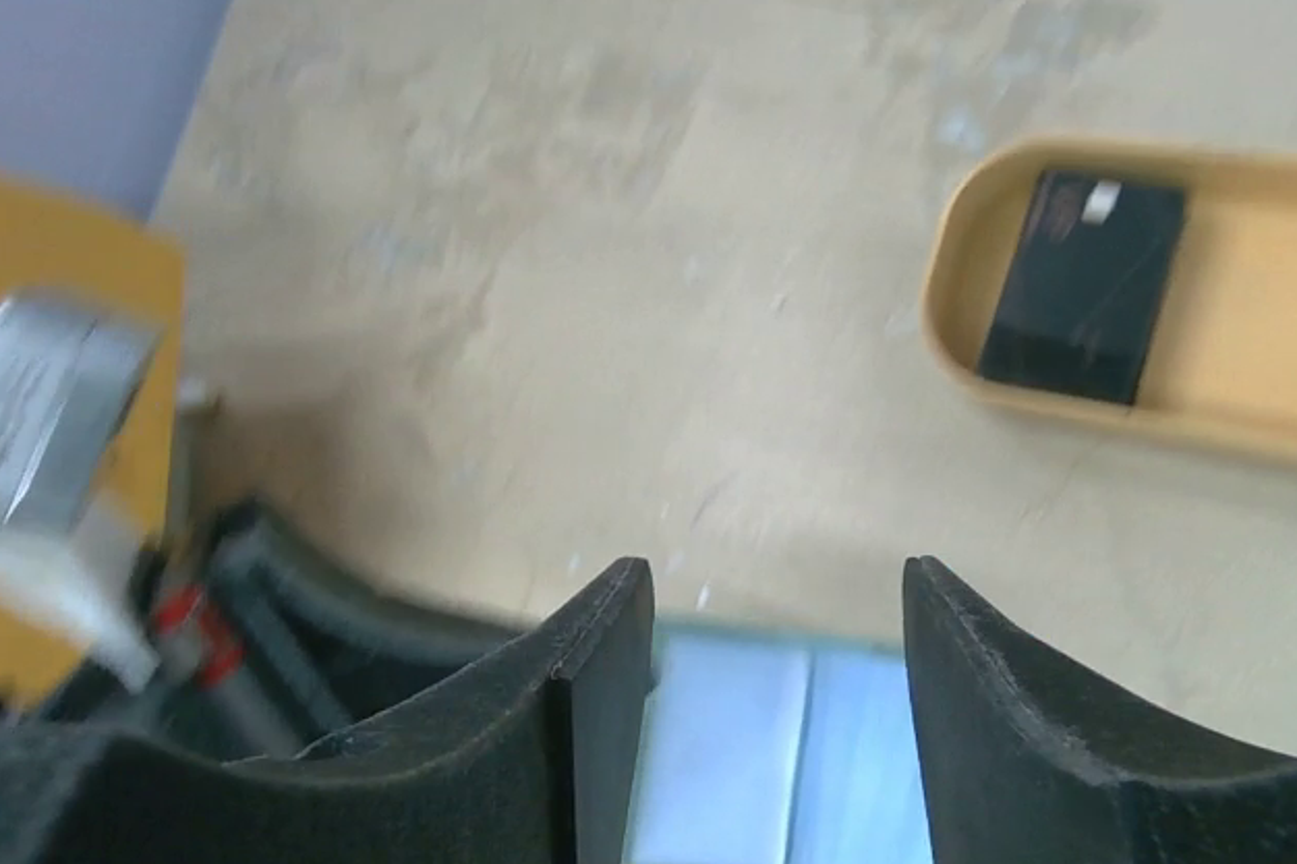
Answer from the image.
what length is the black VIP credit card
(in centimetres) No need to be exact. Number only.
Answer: 8
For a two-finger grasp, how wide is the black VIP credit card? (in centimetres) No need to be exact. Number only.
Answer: 6
